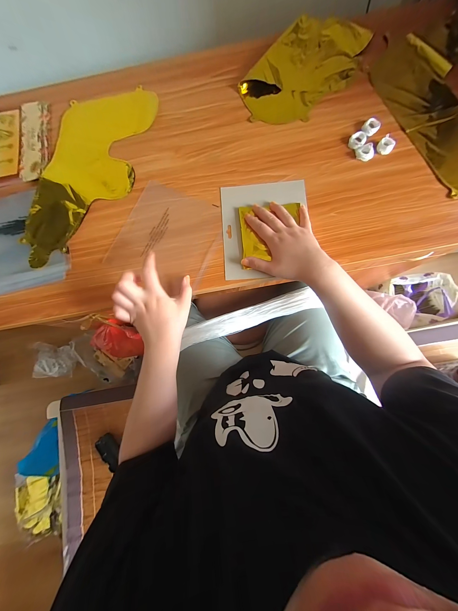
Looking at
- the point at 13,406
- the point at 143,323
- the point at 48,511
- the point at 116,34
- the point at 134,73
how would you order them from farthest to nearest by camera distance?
1. the point at 13,406
2. the point at 48,511
3. the point at 116,34
4. the point at 134,73
5. the point at 143,323

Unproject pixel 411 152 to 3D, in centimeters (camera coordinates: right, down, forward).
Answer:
(34.8, -29.2, 40.0)

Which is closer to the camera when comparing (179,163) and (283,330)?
(179,163)

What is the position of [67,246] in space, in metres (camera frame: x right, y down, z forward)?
(-0.317, -0.115, 0.412)

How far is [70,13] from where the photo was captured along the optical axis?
1.763 feet

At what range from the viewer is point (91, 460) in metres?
0.657

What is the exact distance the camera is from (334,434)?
23.7 cm

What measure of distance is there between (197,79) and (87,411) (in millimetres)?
955

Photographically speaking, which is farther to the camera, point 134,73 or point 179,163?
point 134,73

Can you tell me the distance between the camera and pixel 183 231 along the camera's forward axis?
410 mm

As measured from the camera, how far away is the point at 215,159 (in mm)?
430

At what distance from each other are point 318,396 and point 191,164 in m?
0.483

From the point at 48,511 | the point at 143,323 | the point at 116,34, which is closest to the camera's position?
the point at 143,323

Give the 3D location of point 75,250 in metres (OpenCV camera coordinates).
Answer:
(-0.303, -0.109, 0.413)

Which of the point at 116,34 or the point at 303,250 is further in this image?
the point at 116,34

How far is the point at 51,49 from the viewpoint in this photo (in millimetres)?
565

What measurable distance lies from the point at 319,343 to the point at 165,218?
0.462m

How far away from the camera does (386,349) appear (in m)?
0.342

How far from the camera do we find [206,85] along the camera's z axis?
46.5 centimetres

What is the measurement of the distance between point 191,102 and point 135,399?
61.7 cm

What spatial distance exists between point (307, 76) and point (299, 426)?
67.9 centimetres

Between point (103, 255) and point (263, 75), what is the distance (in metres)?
0.498

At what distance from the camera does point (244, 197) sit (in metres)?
0.412
